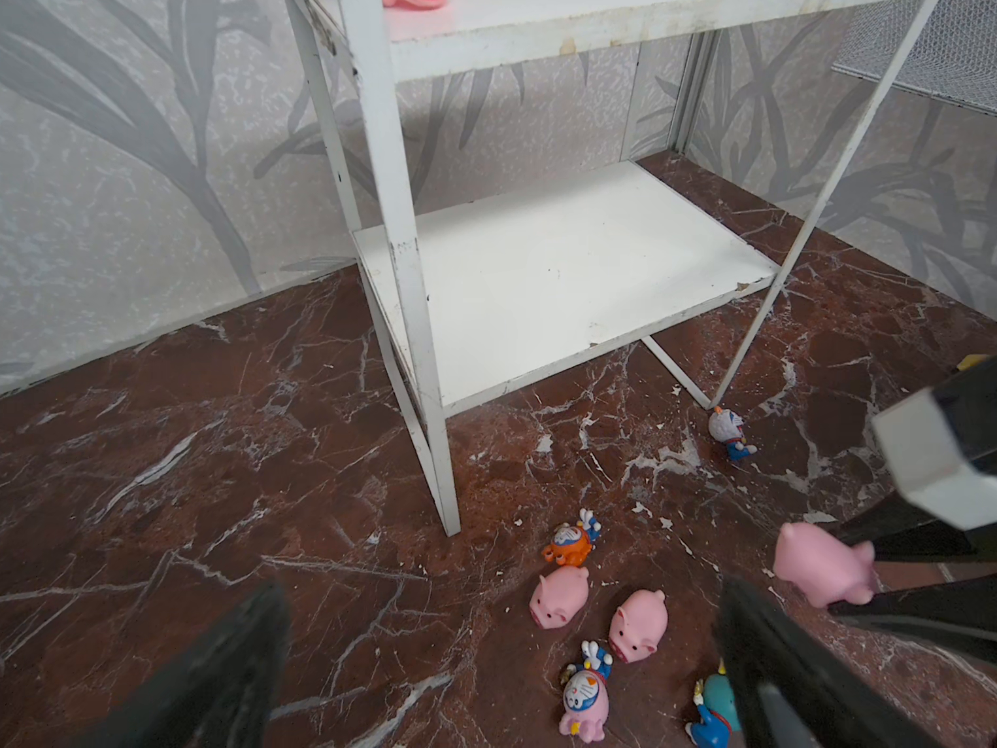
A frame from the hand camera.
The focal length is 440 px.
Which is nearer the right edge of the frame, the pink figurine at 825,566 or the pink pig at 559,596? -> the pink figurine
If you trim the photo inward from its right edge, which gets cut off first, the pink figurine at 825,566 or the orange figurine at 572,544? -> the pink figurine
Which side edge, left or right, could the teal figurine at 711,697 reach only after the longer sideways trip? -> left
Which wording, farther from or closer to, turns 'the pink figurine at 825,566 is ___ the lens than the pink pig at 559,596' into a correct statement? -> closer to
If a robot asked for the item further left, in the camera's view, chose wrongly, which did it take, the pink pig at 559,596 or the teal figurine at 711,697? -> the teal figurine
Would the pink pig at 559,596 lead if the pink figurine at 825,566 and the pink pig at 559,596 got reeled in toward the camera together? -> no
